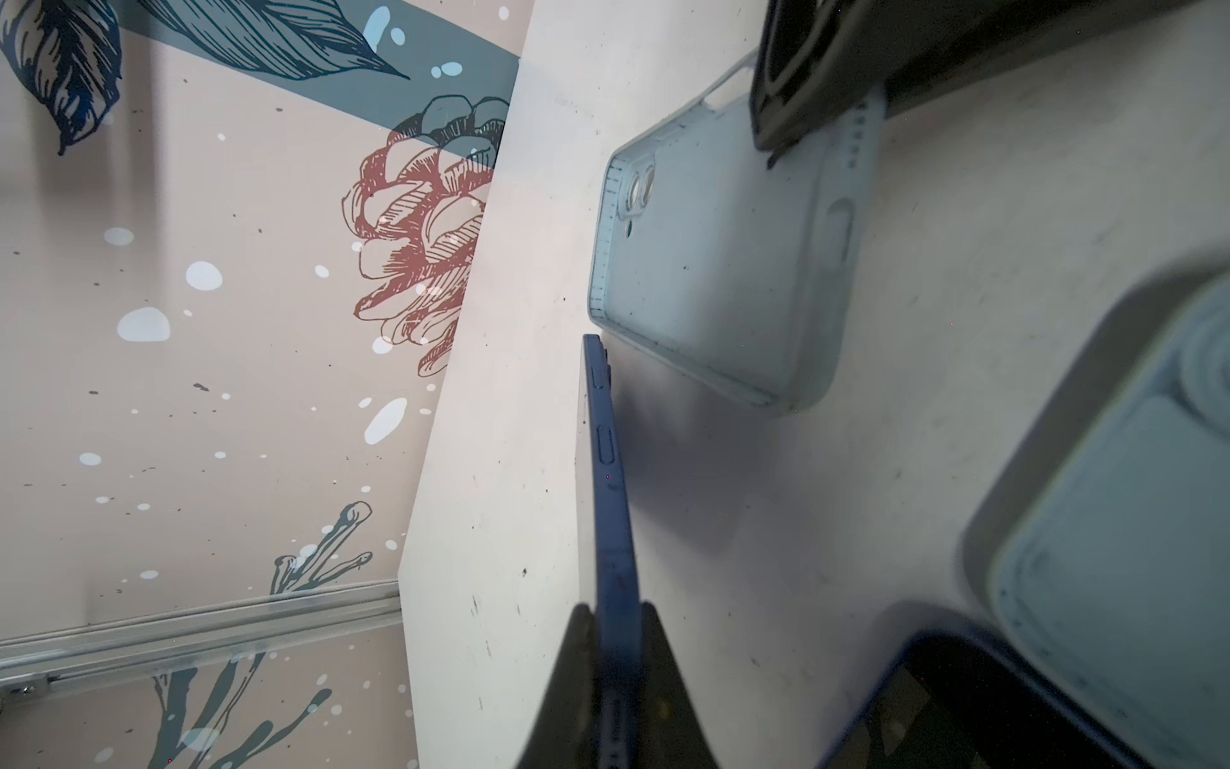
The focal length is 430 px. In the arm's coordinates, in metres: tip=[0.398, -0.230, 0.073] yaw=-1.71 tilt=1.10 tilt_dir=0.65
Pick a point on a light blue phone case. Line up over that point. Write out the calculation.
Light blue phone case: at (719, 266)
Spot straight below the gripper: (779, 582)
Offset right in the image ~ -0.011 m
Offset up in the image ~ 0.097 m
Image right, in the arm's axes = (cos(yaw), sin(yaw)) = (cos(-1.71), sin(-1.71)) = (-0.139, -0.990)
Image up, in the arm's axes = (-sin(yaw), cos(yaw)) = (0.990, -0.139)
Move = offset right * image right + offset up * image up = -0.011 * (-0.139, -0.990) + 0.097 * (0.990, -0.139) = (0.098, -0.003) m
New position = tip + move = (0.398, -0.230) + (0.098, -0.003) = (0.496, -0.233) m
Distance to move = sqrt(0.098**2 + (-0.003)**2) = 0.098 m
Lined up already (within 0.02 m)? 0.098 >= 0.02, so no
